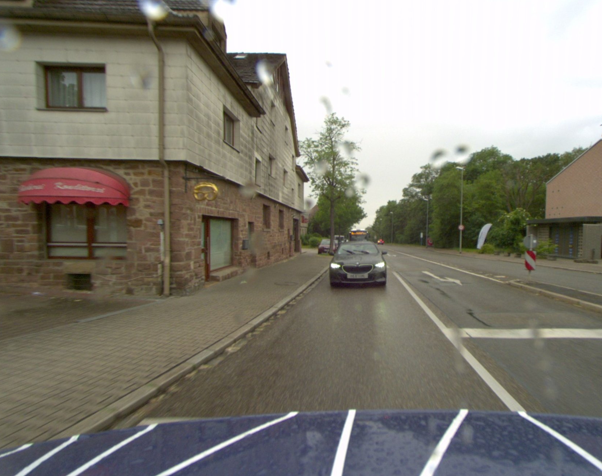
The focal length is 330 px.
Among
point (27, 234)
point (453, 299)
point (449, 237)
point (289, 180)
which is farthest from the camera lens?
point (449, 237)

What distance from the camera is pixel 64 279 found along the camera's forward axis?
8820 millimetres

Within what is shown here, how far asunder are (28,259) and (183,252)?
141 inches

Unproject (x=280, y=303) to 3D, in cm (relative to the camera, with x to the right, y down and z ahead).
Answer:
(-44, 166, 854)

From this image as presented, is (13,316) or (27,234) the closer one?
(13,316)

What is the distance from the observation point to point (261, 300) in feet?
28.9

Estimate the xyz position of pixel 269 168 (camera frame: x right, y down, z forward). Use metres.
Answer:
(-1.48, -3.66, 18.09)

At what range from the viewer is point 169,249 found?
335 inches

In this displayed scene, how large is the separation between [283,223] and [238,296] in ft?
43.4

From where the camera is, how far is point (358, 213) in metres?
54.1

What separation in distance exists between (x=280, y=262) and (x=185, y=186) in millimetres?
11741

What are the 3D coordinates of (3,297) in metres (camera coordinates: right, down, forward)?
(-6.57, 1.36, 8.67)

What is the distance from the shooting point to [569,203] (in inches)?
1342

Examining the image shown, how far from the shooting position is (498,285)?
1043cm

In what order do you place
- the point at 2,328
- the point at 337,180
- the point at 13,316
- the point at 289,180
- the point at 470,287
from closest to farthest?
the point at 2,328, the point at 13,316, the point at 470,287, the point at 289,180, the point at 337,180

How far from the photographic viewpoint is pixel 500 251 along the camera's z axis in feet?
106

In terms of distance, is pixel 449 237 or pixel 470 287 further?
pixel 449 237

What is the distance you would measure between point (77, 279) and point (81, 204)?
6.25ft

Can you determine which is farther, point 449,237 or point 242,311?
point 449,237

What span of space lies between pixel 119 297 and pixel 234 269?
472cm

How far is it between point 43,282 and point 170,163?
4.19 meters

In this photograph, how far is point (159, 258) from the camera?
28.1ft

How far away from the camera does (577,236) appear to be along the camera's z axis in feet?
92.8
